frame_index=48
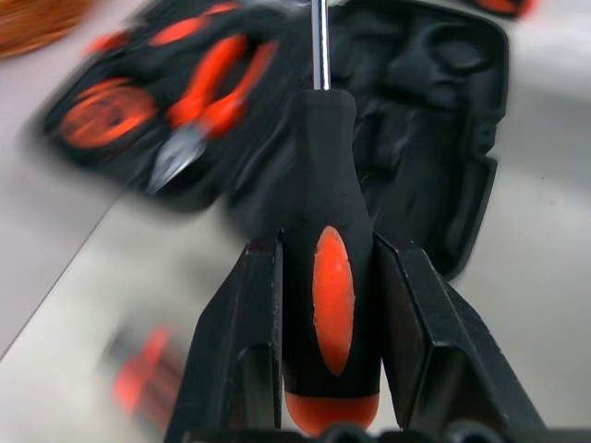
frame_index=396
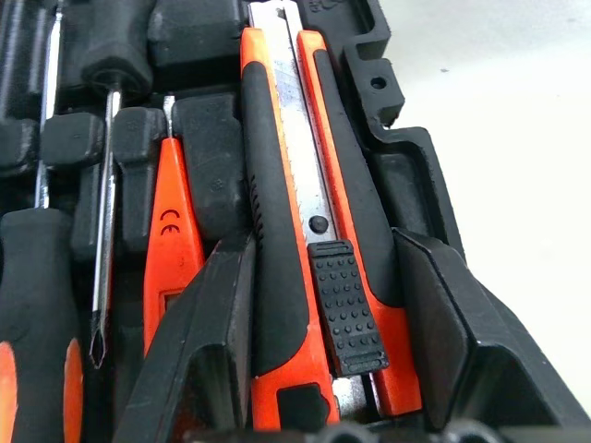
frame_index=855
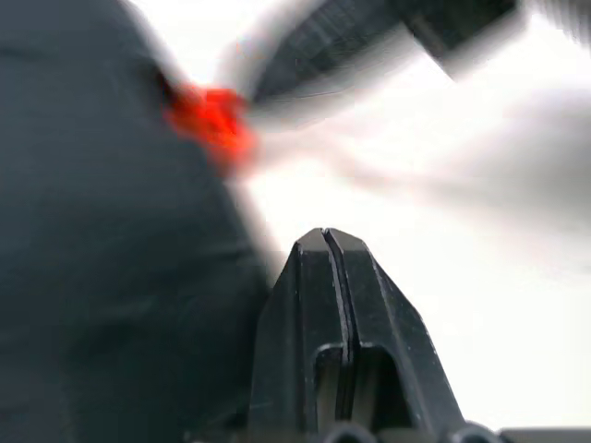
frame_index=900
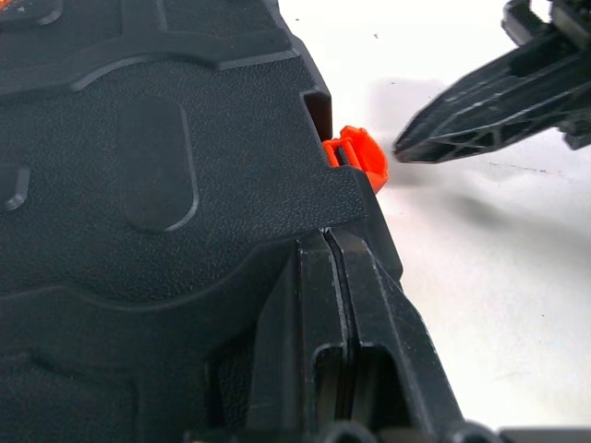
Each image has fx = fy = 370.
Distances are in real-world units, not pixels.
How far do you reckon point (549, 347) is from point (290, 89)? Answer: 0.145 m.
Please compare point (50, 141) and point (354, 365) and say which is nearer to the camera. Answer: Point (354, 365).
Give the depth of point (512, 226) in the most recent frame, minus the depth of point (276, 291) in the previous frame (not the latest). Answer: 0.104 m.
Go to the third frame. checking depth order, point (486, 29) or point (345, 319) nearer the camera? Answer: Point (345, 319).
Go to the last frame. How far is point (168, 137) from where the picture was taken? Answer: 0.117 m.
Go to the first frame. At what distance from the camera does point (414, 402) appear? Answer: 0.063 m.
